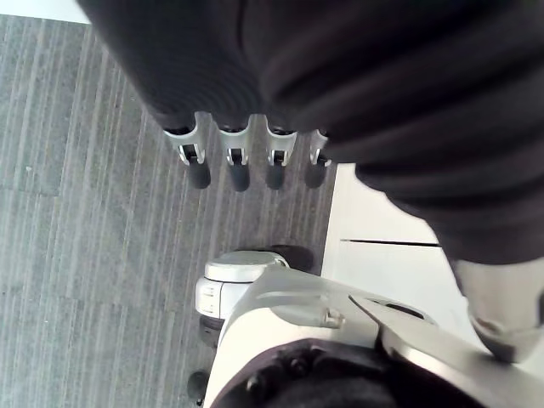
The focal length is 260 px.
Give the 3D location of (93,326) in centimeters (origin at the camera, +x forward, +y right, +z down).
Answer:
(56.0, -40.9, 25.2)

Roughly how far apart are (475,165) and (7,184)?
796 millimetres

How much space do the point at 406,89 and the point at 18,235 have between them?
0.77 m

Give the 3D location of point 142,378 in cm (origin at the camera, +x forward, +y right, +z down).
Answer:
(56.7, -30.5, 37.0)

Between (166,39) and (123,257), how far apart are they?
603 mm

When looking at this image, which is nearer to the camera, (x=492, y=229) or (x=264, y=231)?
(x=492, y=229)

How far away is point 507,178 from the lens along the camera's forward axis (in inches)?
2.40

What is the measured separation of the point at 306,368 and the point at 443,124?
0.254 feet

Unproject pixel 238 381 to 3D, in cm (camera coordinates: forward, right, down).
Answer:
(8.4, -1.4, 5.6)

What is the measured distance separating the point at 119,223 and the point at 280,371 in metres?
0.59

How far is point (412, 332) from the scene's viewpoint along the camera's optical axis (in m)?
0.09

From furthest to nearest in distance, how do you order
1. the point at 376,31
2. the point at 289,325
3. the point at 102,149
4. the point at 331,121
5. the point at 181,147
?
the point at 102,149
the point at 181,147
the point at 289,325
the point at 331,121
the point at 376,31

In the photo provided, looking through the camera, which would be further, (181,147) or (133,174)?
(133,174)

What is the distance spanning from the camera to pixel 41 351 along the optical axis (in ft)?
1.81

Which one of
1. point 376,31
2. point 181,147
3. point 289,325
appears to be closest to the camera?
point 376,31

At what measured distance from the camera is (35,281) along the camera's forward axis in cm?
55.2

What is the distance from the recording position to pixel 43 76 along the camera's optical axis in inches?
21.30

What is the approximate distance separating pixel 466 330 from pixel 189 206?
1.666 feet

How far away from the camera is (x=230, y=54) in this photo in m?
0.07

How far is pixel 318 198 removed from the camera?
581 mm

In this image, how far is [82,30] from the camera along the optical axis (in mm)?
542

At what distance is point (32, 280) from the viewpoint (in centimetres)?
55.1
